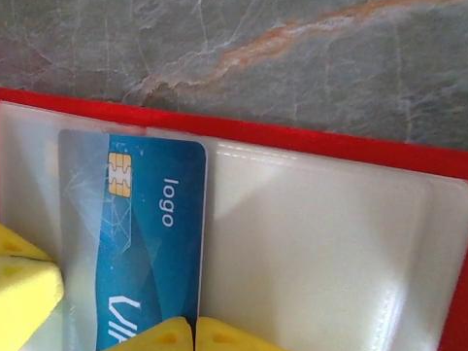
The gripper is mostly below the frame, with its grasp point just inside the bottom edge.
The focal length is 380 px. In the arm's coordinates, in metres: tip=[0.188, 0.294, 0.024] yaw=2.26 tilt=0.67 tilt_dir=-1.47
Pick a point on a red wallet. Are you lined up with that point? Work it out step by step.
Red wallet: at (466, 285)
Spot straight below the gripper: (208, 331)
Gap right in the picture ≈ 0.053 m
Gap up in the picture ≈ 0.021 m
Picture right, in the arm's axes = (cos(yaw), sin(yaw)) = (cos(2.26), sin(2.26)) = (-0.636, 0.772)
Picture up, in the arm's axes = (-sin(yaw), cos(yaw)) = (-0.772, -0.636)
Move = gap right × picture right + gap up × picture up = 0.053 × (-0.636, 0.772) + 0.021 × (-0.772, -0.636) = (-0.050, 0.028) m
New position = tip + move = (0.188, 0.294) + (-0.050, 0.028) = (0.138, 0.322) m
Length of the move = √((-0.050)² + 0.028²) = 0.057 m
Lined up (within 0.02 m)? 0.057 ≥ 0.02, so no
